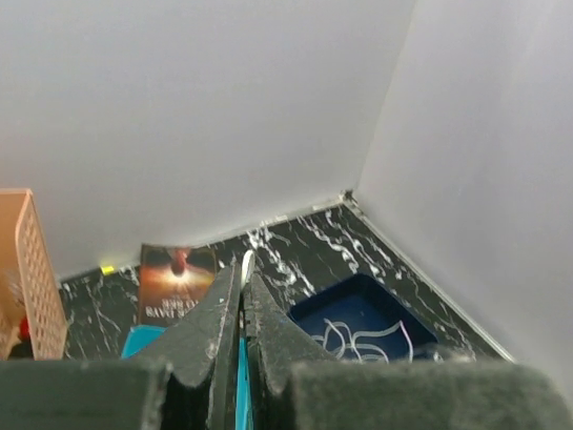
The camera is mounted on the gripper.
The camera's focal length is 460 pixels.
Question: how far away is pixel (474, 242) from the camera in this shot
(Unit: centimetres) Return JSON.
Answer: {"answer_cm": 85.3}

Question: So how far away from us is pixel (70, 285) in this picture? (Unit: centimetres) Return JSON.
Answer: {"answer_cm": 76.8}

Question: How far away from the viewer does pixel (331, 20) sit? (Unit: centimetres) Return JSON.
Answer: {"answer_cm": 76.7}

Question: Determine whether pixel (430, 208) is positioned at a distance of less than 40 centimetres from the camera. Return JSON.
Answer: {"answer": false}

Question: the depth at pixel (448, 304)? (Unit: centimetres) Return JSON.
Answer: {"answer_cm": 87.5}

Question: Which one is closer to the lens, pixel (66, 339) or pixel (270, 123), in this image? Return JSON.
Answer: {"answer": "pixel (66, 339)"}

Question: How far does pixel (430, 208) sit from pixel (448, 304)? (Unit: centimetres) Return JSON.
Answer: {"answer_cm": 18.7}

